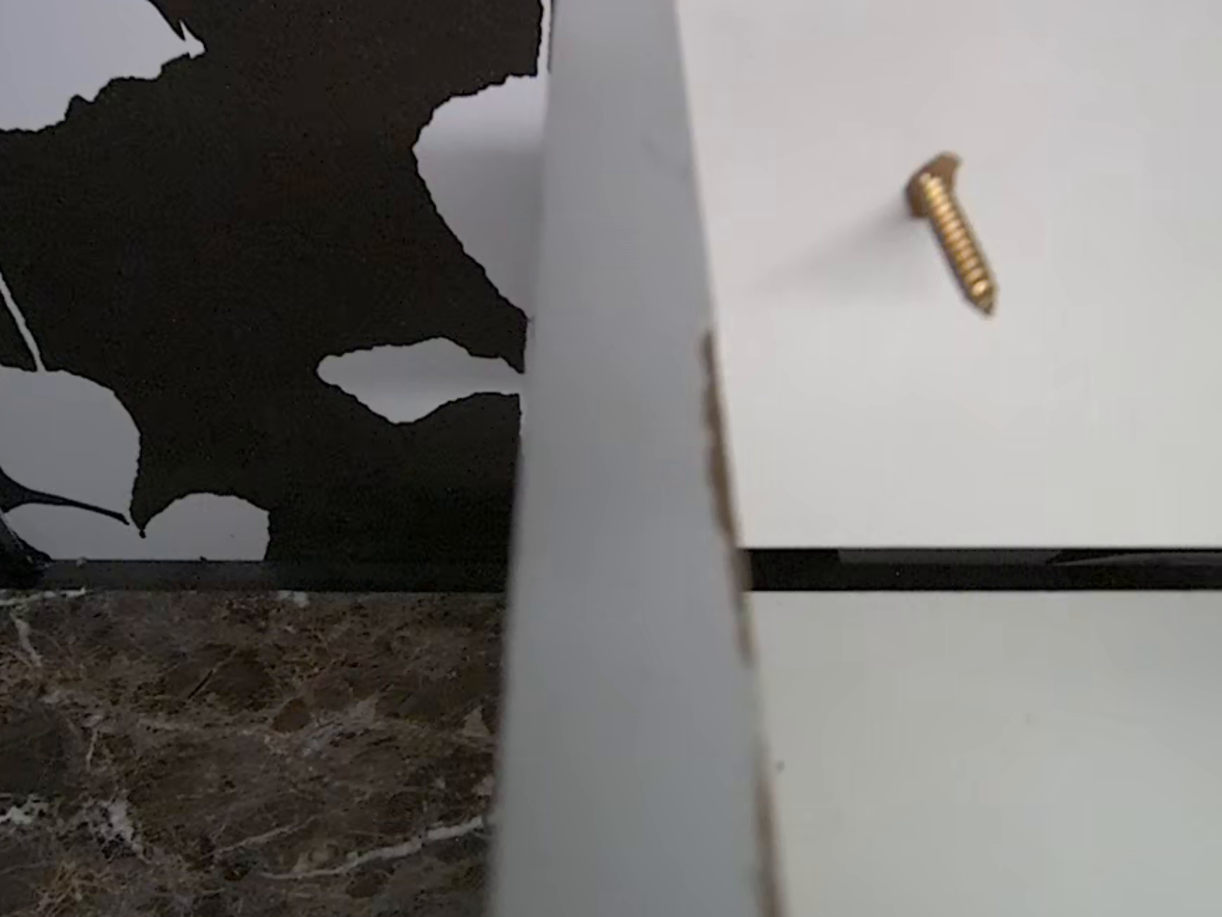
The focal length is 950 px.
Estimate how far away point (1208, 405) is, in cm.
12.8
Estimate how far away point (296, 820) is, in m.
0.41
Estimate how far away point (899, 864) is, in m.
0.14
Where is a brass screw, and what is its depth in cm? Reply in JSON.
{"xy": [956, 234], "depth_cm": 10.1}
